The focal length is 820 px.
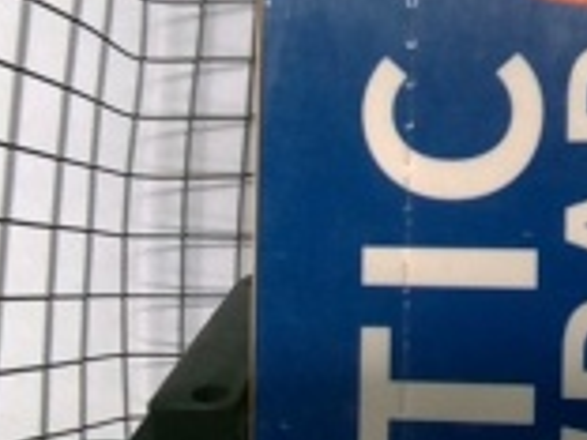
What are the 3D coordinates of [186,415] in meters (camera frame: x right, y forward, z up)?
(-0.008, 0.069, -0.016)

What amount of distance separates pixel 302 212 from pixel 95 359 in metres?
0.15

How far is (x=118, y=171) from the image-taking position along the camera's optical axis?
0.20 metres

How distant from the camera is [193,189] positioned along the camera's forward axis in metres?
0.19

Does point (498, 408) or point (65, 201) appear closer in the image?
point (498, 408)

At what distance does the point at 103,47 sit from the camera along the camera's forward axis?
209mm

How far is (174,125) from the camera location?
7.79 inches

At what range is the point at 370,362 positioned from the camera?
0.192 feet

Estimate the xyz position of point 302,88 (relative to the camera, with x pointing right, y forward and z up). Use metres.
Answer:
(0.001, 0.060, 0.009)

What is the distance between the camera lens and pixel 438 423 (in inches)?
2.26

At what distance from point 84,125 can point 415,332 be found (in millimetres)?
165

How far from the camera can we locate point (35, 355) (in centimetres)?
20.9

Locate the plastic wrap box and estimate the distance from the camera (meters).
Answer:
(517,280), 0.056 meters

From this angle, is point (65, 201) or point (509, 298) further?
point (65, 201)

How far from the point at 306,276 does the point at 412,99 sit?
15 millimetres

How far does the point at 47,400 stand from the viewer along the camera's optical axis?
20.2cm
